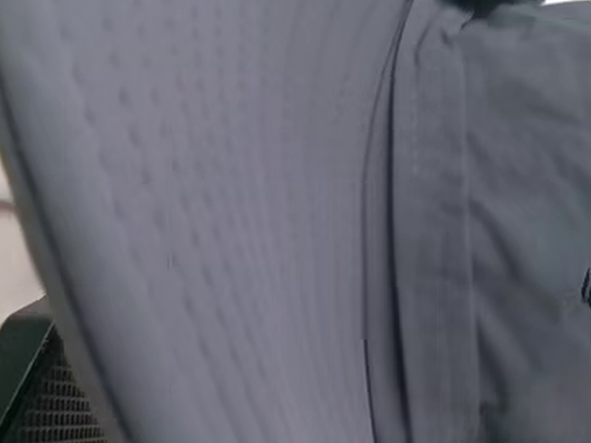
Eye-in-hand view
Depth of point (x=463, y=184) from the viewer (millimetres)? Number only.

152

How much distance separates the camera from point (x=581, y=281) (millimetres)? Number only.

143

What depth would a depth sensor at the camera report for point (x=393, y=120) (millimetres)? Number only.

156

